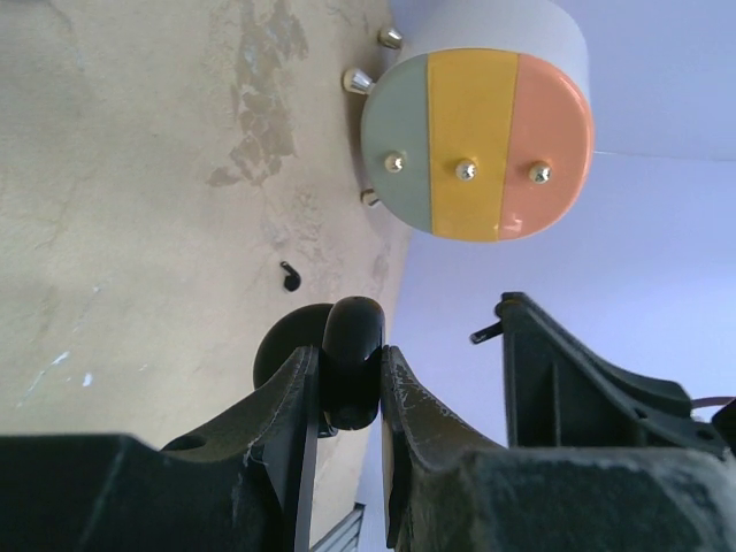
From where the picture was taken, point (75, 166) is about eight inches away.
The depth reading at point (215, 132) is twelve inches.
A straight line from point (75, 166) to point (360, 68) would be fifteen inches long.
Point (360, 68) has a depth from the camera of twenty inches.
